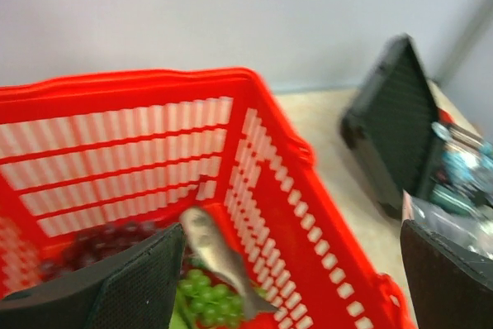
Suppose the picture were reflected as in a mirror. Where would the grey fish sit relative to the gripper, right or left?

right

Is the part of the red basket at (76, 153) lost if only the right half of the frame is kept?

yes

